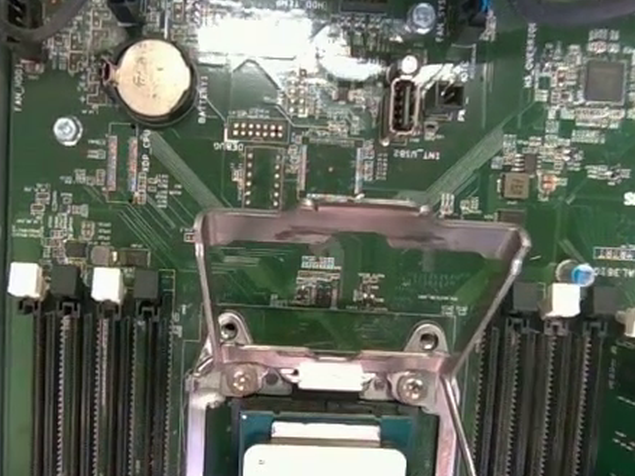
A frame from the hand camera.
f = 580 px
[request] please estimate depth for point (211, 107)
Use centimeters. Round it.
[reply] 16 centimeters.
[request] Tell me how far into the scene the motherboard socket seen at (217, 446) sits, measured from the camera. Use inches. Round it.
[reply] 6 inches.
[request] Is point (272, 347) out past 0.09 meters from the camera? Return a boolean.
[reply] True
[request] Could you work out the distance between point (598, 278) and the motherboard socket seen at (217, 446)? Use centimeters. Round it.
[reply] 12 centimeters.
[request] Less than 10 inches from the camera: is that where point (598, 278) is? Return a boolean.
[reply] True
